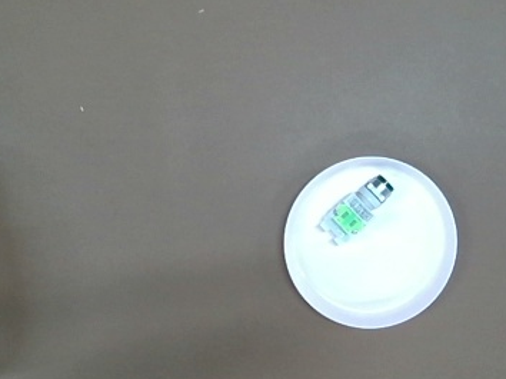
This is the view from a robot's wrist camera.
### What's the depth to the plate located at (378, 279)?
60.6 centimeters

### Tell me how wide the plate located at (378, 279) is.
18.5 centimeters

